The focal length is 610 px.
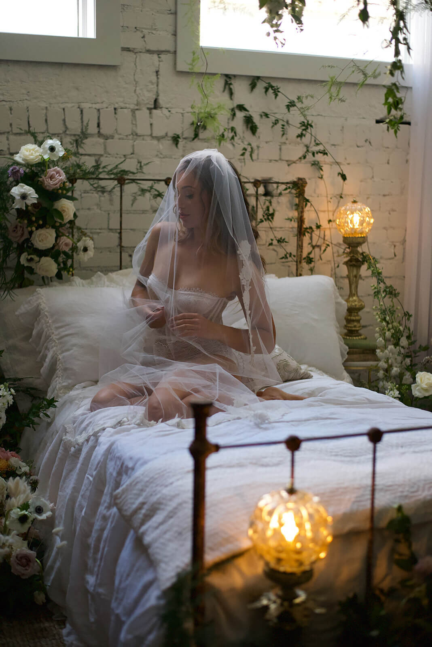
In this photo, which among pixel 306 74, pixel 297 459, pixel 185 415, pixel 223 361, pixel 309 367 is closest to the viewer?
pixel 297 459

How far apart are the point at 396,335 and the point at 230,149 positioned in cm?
142

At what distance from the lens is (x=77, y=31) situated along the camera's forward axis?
10.9 ft

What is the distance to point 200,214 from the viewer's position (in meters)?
2.45

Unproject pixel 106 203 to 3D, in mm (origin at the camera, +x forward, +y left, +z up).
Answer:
(3354, 595, 655)

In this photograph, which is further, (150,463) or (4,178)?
(4,178)

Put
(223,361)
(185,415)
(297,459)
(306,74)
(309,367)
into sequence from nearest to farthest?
(297,459), (185,415), (223,361), (309,367), (306,74)

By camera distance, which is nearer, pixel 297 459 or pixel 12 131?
pixel 297 459

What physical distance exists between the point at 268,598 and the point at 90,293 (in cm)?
191

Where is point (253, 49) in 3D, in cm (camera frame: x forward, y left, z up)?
(356, -22, 159)

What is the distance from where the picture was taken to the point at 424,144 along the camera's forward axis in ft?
11.9

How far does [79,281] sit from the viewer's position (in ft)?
9.75

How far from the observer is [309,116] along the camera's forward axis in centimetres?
365

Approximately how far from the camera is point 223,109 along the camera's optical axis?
3459 mm

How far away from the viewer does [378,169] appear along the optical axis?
3.84 metres

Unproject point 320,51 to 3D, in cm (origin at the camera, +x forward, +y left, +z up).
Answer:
(373, -63, 166)

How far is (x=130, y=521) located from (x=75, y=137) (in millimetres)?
2398

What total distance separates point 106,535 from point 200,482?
0.59 metres

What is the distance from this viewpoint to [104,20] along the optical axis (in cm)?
320

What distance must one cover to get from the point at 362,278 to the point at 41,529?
2.49 meters

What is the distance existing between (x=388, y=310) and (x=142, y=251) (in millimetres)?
1642

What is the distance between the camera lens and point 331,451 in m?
1.59

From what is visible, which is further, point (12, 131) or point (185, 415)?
point (12, 131)
